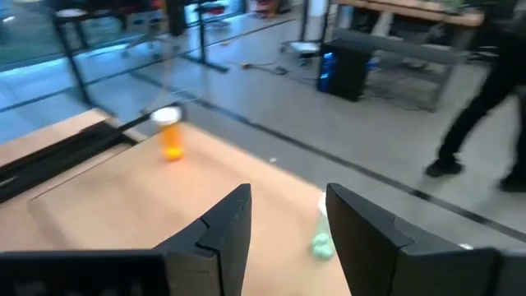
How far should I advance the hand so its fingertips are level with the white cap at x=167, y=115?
19.6 centimeters

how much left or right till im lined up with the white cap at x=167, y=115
left 12.5 centimeters

